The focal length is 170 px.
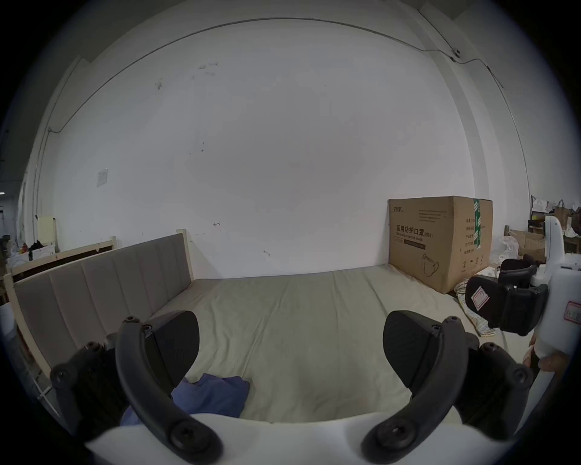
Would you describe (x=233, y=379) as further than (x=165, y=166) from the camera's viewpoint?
No

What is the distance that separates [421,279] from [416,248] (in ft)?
0.627

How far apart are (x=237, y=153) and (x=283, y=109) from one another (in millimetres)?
469

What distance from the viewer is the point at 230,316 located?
669 millimetres

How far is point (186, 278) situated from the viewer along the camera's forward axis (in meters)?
1.011

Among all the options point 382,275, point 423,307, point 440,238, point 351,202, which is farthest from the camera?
point 351,202

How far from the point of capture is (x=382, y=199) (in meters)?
1.150

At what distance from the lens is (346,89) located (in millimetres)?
1016

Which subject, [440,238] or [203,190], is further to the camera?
[203,190]

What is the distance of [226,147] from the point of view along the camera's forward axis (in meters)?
1.044

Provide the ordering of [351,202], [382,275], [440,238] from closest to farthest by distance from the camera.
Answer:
1. [440,238]
2. [382,275]
3. [351,202]

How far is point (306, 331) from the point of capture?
0.559 m

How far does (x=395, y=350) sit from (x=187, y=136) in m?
1.478

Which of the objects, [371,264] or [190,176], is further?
[371,264]

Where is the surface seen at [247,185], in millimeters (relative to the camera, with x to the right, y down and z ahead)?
(-287, -320, 1088)

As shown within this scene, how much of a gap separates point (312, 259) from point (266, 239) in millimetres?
339

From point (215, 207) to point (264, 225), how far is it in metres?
0.363

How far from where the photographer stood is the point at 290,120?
3.424 ft

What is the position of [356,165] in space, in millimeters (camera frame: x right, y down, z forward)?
(467, -486, 1107)

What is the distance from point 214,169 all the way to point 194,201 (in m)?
0.260

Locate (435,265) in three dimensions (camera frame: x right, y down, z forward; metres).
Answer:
(0.774, 0.169, 0.702)

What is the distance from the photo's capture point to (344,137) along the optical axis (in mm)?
1076

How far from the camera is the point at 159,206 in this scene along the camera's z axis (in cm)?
105.3
